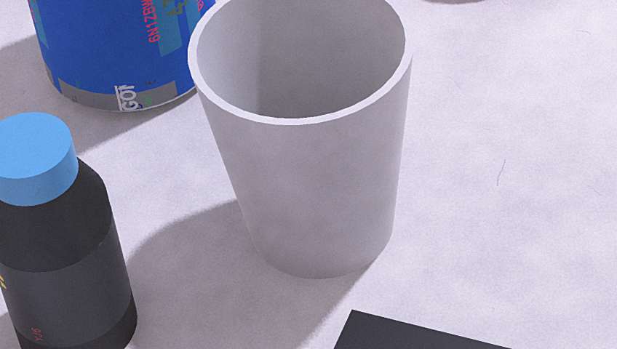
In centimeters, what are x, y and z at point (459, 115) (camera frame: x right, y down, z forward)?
(6.0, -2.3, 67.9)

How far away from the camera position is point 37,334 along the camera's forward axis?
23.39 inches

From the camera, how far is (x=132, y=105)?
68.9cm

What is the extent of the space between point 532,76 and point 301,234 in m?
0.140

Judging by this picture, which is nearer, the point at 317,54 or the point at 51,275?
the point at 51,275

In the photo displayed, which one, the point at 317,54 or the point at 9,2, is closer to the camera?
the point at 317,54

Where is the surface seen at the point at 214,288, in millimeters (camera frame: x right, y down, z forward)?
(-34, 42, 629)

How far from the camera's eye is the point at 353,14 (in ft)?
1.996

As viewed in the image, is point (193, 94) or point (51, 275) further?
point (193, 94)

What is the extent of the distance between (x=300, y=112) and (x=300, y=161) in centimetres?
7.4

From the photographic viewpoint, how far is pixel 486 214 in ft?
2.107

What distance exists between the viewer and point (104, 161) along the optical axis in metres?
0.678

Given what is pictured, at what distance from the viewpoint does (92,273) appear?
577 millimetres

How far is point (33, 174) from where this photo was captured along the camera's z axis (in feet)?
1.789

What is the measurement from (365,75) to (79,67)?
0.409ft

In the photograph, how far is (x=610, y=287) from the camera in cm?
61.3

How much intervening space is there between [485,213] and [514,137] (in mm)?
41

